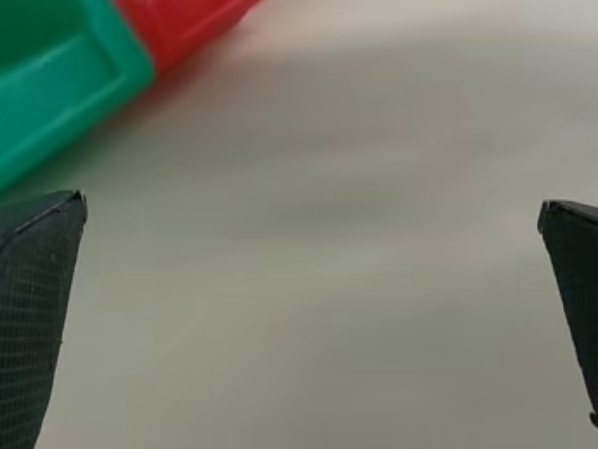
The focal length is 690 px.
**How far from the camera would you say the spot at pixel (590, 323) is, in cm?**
9.1 cm

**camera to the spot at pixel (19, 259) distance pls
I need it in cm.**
7.4 cm

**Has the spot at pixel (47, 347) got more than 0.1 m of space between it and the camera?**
no

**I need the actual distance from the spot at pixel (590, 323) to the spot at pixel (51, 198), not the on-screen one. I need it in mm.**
74 mm

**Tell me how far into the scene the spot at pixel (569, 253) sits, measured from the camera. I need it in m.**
0.096 m

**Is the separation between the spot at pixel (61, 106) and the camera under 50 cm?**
yes

